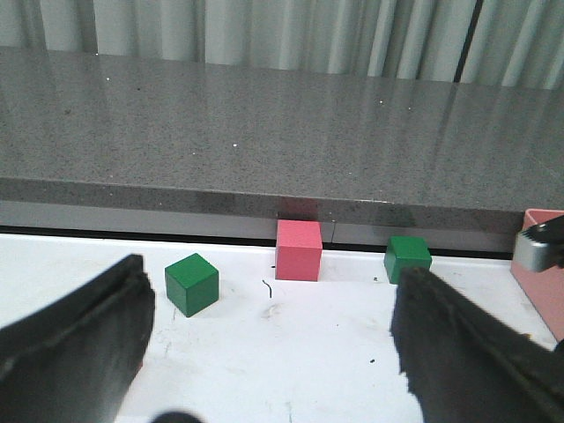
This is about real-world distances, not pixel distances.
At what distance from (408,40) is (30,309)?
1.019 metres

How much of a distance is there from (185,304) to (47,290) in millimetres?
186

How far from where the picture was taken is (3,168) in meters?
0.614

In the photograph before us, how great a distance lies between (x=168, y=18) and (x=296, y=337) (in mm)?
884

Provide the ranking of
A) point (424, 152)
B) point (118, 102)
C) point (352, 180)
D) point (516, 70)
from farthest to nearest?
point (516, 70) → point (118, 102) → point (424, 152) → point (352, 180)

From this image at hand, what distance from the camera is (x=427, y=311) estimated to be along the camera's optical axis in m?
0.094

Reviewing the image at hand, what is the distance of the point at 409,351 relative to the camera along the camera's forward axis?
103 millimetres

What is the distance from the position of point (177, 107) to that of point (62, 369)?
2.704 ft

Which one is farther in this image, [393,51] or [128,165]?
[393,51]

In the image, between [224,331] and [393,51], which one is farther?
[393,51]

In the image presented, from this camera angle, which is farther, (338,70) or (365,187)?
(338,70)

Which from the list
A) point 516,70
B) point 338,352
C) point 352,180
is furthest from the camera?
point 516,70

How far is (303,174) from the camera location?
664 mm

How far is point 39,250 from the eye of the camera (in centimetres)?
61.6

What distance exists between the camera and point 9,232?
64.8 cm

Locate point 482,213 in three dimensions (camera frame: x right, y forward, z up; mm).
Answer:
(286, 622, -31)

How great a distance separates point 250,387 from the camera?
1.500 feet

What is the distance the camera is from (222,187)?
2.019ft

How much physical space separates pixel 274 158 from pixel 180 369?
13.90 inches

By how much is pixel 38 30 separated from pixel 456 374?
4.327 feet

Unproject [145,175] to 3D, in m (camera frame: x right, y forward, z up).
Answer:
(-0.198, 0.628, 0.023)

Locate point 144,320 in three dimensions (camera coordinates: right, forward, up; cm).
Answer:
(-3.3, 10.3, -3.0)

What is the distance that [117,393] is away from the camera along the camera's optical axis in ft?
0.310
